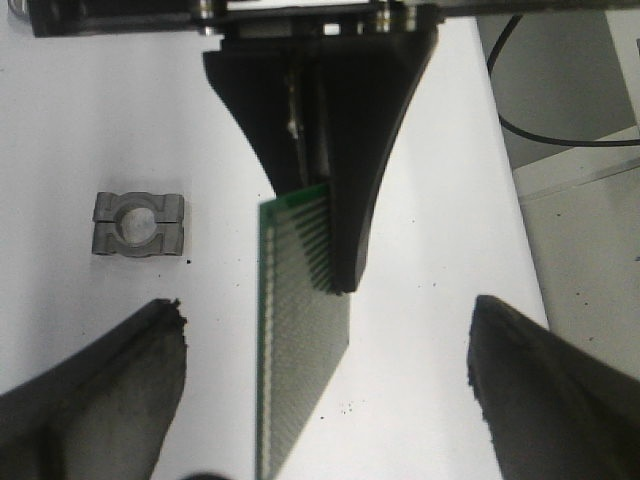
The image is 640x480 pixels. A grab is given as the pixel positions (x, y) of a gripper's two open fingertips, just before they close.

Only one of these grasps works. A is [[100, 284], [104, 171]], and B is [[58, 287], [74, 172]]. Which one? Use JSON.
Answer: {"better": "A", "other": "misses"}

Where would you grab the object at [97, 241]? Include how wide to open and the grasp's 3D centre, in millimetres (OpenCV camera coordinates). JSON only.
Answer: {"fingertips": [[136, 274], [147, 181]], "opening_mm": 62, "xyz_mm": [-115, 4, 318]}

